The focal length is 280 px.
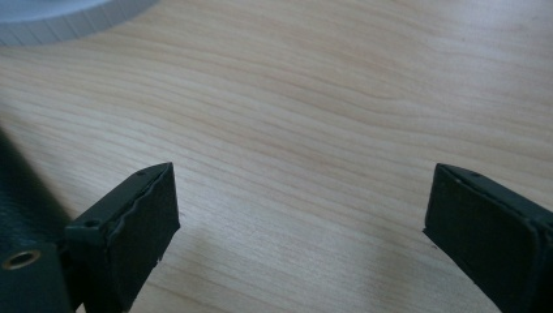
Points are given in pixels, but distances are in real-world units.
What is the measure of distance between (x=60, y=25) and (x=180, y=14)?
67 mm

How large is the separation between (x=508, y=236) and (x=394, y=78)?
0.361 feet

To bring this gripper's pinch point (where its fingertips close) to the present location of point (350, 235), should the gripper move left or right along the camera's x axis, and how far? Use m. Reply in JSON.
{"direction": "right", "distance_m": 0.020}

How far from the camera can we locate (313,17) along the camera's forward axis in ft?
0.593

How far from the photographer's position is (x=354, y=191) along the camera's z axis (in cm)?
12.0

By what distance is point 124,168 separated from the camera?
0.125 metres

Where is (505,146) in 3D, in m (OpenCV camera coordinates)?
(0.108, -0.004, 0.132)

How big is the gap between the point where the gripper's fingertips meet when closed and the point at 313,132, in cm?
3.0

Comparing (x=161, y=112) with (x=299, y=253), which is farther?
(x=161, y=112)

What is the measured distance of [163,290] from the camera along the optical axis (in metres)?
0.100

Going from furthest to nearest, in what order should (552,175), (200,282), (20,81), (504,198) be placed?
(20,81) > (552,175) > (200,282) > (504,198)

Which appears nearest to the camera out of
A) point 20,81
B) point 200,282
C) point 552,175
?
point 200,282

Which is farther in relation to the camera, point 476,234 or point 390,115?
point 390,115

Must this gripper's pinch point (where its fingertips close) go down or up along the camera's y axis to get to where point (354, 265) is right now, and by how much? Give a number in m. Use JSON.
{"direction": "down", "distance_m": 0.034}

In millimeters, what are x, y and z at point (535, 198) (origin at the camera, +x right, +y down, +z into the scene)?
(109, 18, 119)

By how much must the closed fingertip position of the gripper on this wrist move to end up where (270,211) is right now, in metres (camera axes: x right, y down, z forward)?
(-0.011, 0.016, 0.003)

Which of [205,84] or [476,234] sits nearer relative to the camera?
[476,234]

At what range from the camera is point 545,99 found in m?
0.147

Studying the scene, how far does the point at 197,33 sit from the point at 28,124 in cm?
10.0

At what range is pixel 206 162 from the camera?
0.126 meters

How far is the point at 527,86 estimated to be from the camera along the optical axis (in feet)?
0.497

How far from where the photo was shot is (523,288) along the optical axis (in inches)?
2.36

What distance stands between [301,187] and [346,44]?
0.097 m

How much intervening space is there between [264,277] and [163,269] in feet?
0.121

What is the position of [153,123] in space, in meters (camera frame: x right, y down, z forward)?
(-0.060, -0.016, 0.137)

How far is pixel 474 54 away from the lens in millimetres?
164

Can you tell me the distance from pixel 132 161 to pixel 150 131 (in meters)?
0.017
